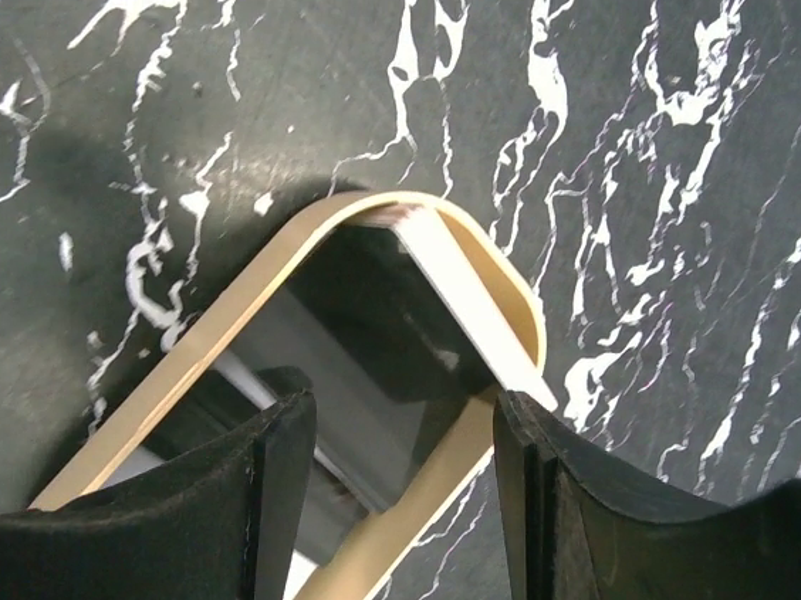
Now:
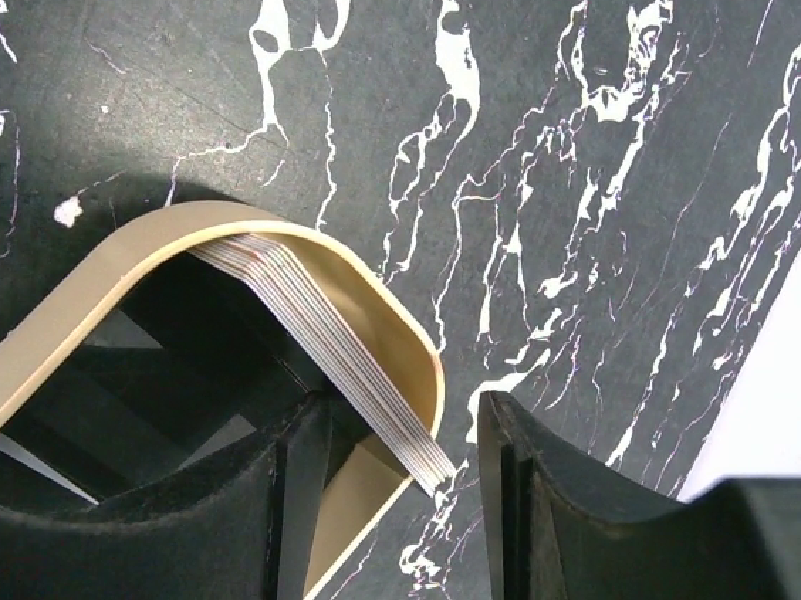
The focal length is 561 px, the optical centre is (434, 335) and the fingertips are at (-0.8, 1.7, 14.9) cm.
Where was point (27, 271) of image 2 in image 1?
[235, 248]
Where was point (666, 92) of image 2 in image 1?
[739, 95]
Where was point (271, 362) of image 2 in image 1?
[404, 320]
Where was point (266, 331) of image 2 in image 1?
[401, 290]
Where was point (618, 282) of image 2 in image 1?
[704, 272]
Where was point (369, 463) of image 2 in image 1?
[483, 416]
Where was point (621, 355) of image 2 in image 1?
[712, 343]
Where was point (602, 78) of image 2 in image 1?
[676, 86]
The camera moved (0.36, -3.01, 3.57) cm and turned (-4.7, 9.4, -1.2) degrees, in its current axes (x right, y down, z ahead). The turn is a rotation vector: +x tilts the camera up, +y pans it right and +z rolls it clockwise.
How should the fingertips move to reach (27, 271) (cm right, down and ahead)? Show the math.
In image 1: (235, 248)
Lens distortion: small
With the camera's turn undone = (235, 248) rotated by (4.7, -9.4, 1.2) degrees = (122, 186)
Shift in x = 122 - 27 = 95 px
Pixels from centre = 122 - 434 = -312 px
Depth = (focal length * move right - pixels from centre * move ahead) / shift = (561 * 0.36 - (-312) * 3.57) / 95 = (201.96 - (-1113.84)) / 95 = 1315.8 / 95 = 13.9 cm
Right of the camera: about -10.3 cm
Down from the camera: about -1.6 cm
Offset = (right, down, depth) - fingertips = (-10.3, -1.6, 13.9) - (-0.8, 1.7, 14.9) = (-9.5, -3.3, -1.0) cm
Is that point where the fingertips would close? no
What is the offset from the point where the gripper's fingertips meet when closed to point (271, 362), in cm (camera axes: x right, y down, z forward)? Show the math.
In image 1: (404, 320)
Lens distortion: small
With the camera's turn undone = (404, 320) rotated by (4.7, -9.4, 1.2) degrees = (310, 271)
Shift in y = 271 - 362 = -91 px
Pixels from centre = 271 - 335 = -64 px
Depth = (focal length * move down - pixels from centre * move ahead) / shift = (561 * (-3.01) - (-64) * 3.57) / (-91) = (-1688.61 - (-228.48)) / (-91) = -1460.13 / (-91) = 16.0 cm
Right of the camera = (x - centre x) * depth / focal length = (271 - 434) * 16.0 / 561 = -4.6 cm
Down from the camera = (y - centre y) * depth / focal length = (362 - 335) * 16.0 / 561 = 0.8 cm
Offset = (right, down, depth) - fingertips = (-4.6, 0.8, 16.0) - (-0.8, 1.7, 14.9) = (-3.8, -0.9, 1.1) cm
Is that point where the fingertips would close? maybe
